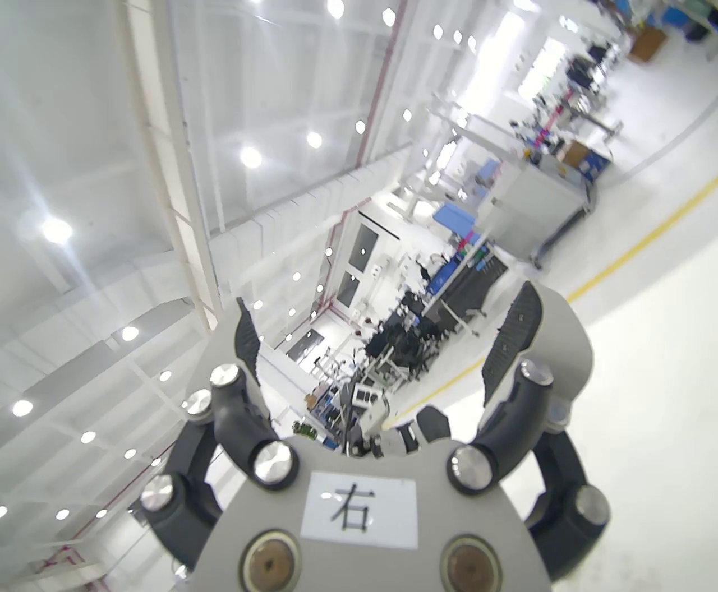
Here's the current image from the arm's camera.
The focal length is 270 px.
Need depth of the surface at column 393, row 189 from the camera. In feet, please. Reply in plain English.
Roughly 22.2 feet from the viewpoint.

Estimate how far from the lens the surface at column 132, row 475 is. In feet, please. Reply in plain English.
Looks like 17.3 feet.

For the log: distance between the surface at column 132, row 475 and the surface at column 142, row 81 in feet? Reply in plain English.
Straight line: 24.3 feet.

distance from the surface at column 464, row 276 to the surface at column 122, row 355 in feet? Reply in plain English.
Estimated: 16.4 feet.

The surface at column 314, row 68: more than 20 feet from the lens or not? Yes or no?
no

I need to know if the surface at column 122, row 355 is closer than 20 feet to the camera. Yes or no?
yes

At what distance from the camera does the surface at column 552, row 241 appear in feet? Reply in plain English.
Its depth is about 10.3 feet.

